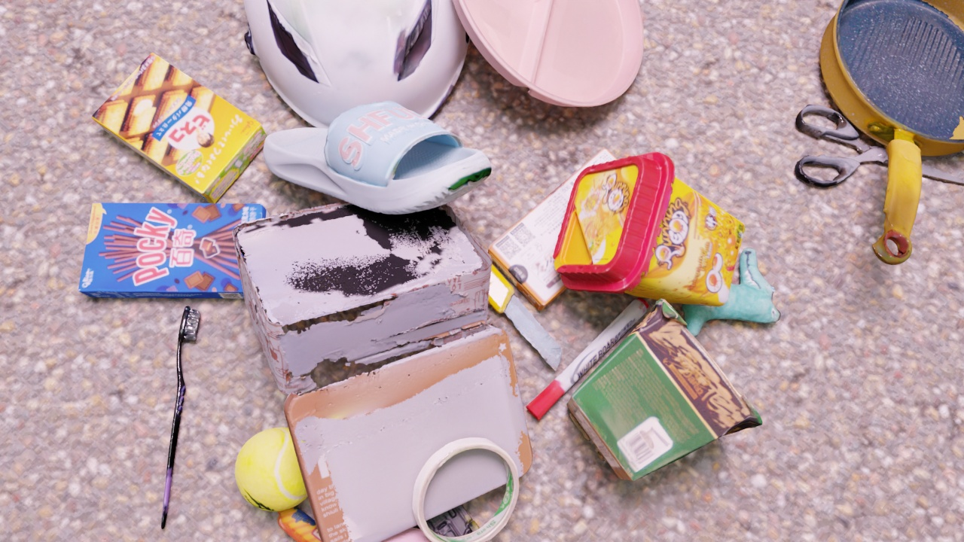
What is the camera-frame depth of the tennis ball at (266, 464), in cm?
55.8
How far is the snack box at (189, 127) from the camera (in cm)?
66.0
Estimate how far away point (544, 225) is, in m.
0.630
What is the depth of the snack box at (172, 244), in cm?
62.8
